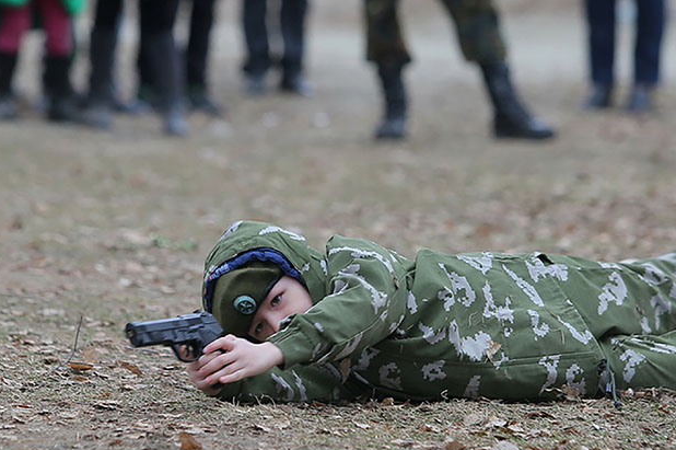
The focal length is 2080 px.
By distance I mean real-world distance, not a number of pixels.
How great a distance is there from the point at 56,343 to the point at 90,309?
3.48 ft

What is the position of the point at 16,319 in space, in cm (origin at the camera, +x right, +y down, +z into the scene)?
(-123, 36, 797)

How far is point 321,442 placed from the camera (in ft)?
16.8

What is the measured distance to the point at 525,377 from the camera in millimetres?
6088

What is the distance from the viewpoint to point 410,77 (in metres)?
23.4

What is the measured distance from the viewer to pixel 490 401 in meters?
6.09

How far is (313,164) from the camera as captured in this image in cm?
1549

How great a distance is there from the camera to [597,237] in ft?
38.1

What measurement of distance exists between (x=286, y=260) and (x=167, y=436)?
2.82 ft

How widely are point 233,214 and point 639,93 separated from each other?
659cm

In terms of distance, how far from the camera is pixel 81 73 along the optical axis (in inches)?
952

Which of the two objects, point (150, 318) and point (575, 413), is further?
point (150, 318)

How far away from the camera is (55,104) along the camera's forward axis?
1651 cm

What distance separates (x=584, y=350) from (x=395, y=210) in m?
6.81

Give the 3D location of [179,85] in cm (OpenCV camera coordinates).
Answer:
(-126, -110, 1649)

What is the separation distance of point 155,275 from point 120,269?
22 centimetres

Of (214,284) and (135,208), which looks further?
(135,208)

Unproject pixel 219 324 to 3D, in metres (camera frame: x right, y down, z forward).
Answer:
(-0.33, 0.27, 5.71)

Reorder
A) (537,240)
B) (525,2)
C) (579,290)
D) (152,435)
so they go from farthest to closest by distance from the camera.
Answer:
(525,2)
(537,240)
(579,290)
(152,435)

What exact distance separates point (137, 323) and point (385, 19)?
1032 centimetres

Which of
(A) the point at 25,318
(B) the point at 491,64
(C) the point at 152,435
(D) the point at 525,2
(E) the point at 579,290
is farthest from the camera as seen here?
(D) the point at 525,2

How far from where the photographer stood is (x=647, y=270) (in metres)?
7.26

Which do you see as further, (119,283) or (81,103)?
(81,103)
